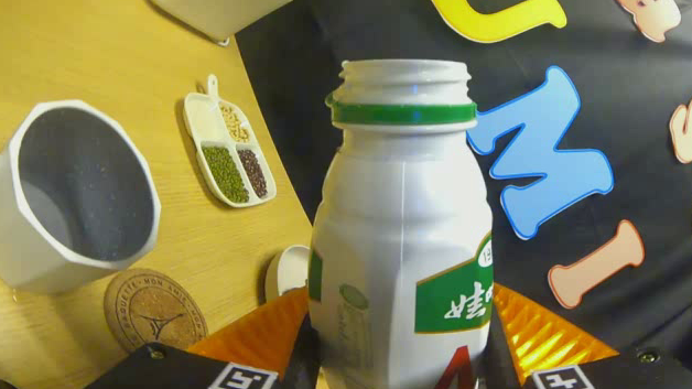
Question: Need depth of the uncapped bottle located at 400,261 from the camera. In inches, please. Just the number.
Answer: 3.4

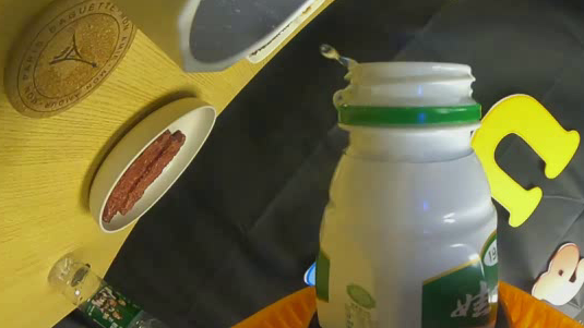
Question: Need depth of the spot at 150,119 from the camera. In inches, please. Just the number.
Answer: 12.8

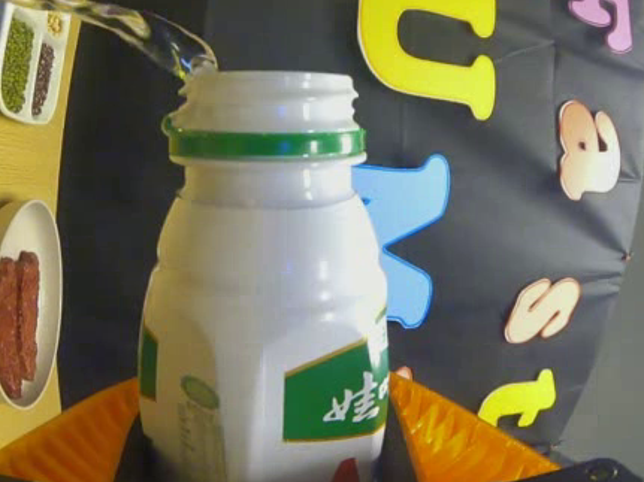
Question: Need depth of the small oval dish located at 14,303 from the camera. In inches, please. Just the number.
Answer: 14.3

